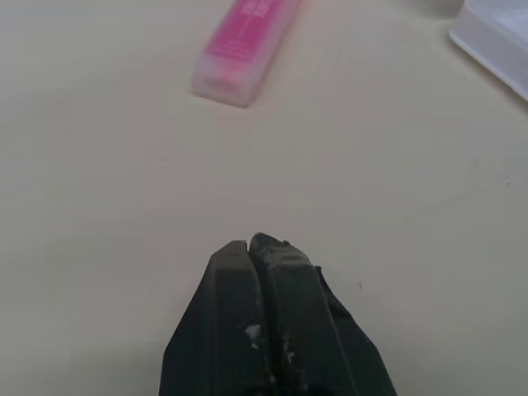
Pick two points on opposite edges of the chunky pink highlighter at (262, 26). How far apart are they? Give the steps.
Actual size ~ 2.4 cm
Opposite edges: (229, 10), (283, 36)
Apparent size = sqrt((283 - 229)**2 + (36 - 10)**2) = 60 px
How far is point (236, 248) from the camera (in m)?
0.092
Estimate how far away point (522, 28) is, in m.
0.203
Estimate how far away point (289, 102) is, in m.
0.167
